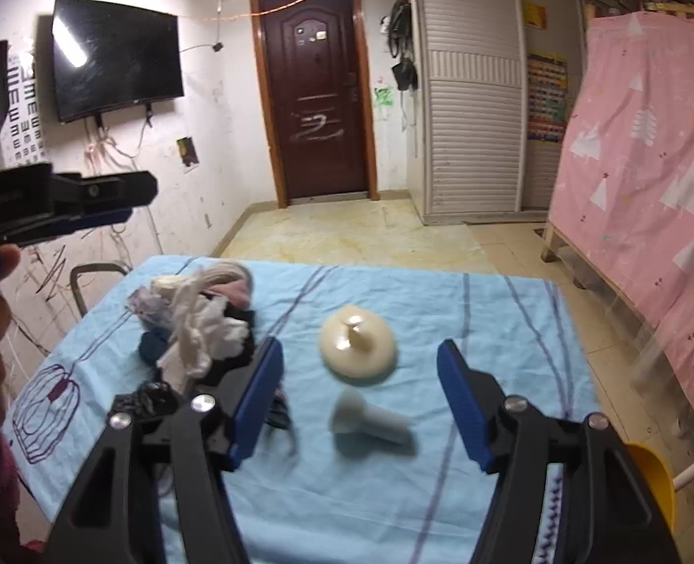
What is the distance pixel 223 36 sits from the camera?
67.59 inches

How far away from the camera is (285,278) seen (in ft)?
1.106

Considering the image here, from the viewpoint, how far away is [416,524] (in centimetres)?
12.4

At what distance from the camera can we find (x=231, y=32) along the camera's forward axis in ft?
5.591

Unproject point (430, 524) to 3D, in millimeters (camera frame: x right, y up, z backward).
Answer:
(44, -135, -123)

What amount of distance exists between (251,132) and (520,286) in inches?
100.36

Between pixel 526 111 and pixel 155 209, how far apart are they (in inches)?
92.36

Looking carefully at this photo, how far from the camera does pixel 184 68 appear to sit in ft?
4.428

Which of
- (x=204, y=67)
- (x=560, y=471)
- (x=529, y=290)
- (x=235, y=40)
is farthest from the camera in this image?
(x=235, y=40)

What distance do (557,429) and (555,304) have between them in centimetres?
24.1

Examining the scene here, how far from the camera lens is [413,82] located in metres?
1.550

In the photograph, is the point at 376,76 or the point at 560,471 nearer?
the point at 560,471

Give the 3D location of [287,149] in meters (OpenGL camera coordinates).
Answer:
(-0.521, 1.140, -2.401)

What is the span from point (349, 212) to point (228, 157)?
110.5 cm

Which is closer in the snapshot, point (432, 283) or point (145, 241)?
point (432, 283)

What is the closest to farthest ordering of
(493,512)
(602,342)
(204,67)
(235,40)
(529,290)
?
(493,512)
(529,290)
(602,342)
(204,67)
(235,40)

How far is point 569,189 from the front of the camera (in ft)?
3.986

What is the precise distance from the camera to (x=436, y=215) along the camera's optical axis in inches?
80.05

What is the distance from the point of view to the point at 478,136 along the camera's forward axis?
1.688 m

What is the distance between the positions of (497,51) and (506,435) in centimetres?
216.5

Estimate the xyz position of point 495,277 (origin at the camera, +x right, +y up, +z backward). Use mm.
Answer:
(157, 4, -294)

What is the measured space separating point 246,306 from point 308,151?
2.481 metres

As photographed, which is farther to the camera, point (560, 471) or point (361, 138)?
point (361, 138)
